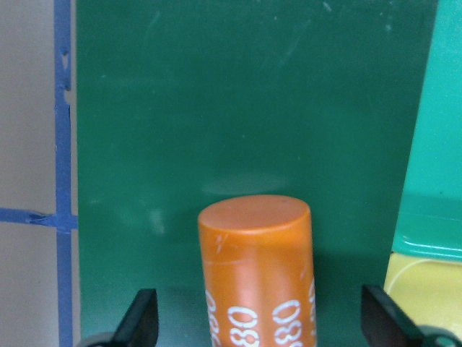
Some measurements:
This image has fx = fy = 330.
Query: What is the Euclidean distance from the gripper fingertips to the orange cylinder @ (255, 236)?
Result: 2.1 in
